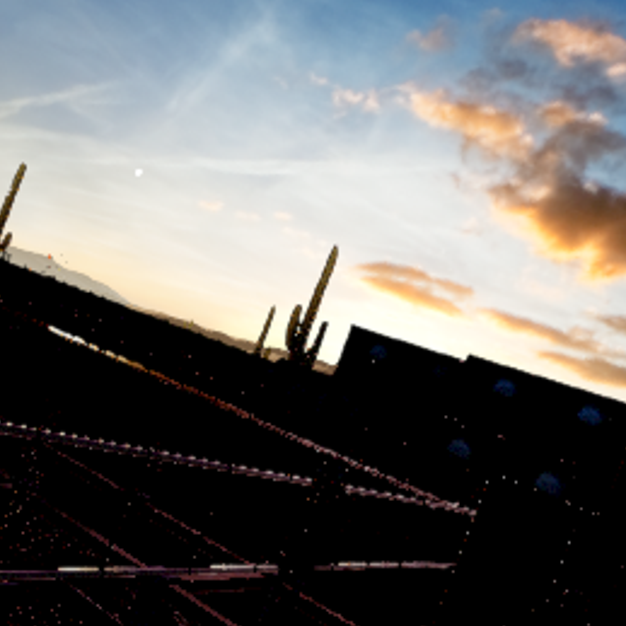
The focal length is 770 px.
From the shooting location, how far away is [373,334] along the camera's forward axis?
34765 millimetres

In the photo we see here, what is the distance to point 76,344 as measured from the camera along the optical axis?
3224 cm

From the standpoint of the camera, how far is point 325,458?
2634 centimetres

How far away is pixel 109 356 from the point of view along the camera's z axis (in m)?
32.6

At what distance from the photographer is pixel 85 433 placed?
30.7m
